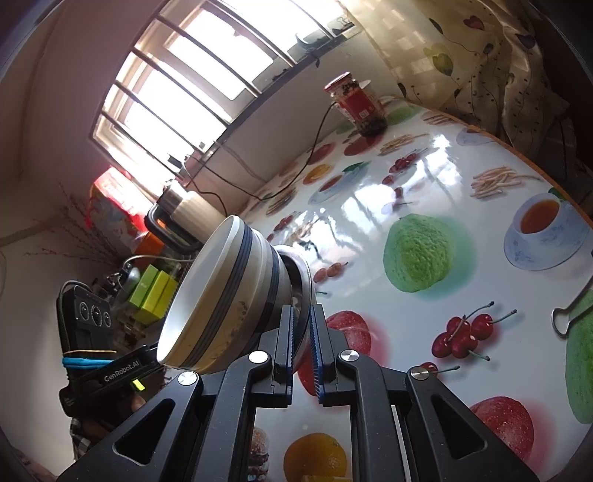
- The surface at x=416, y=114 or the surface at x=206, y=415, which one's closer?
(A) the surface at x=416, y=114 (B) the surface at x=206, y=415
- (B)
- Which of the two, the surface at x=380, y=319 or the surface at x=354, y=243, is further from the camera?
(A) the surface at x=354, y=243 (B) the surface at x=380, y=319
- (A)
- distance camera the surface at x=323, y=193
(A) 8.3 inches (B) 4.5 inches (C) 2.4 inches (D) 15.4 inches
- (D)
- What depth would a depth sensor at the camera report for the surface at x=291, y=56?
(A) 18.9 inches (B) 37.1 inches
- (A)
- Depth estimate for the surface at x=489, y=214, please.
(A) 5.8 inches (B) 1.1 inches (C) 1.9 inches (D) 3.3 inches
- (A)
